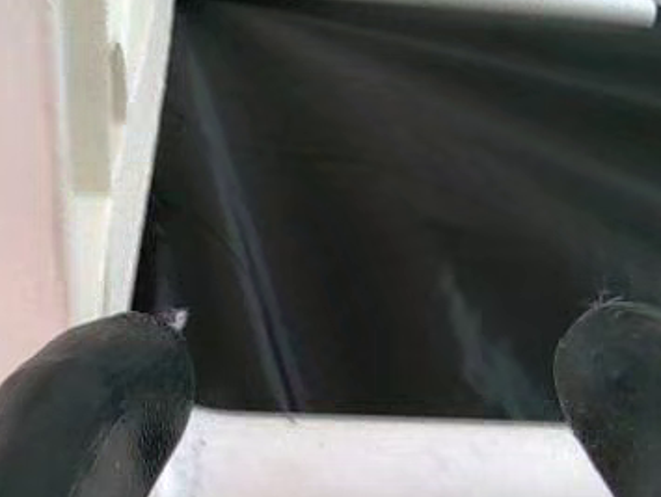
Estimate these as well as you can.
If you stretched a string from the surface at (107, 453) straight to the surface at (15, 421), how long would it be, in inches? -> Approx. 0.3 inches.
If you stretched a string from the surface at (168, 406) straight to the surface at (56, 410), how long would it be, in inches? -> Approx. 0.9 inches.
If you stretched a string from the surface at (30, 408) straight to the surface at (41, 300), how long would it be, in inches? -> Approx. 2.4 inches.
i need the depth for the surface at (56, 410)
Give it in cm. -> Approx. 6.7 centimetres.
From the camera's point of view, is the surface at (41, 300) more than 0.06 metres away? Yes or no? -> Yes.
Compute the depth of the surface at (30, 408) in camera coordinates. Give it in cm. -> Approx. 6.7 centimetres.
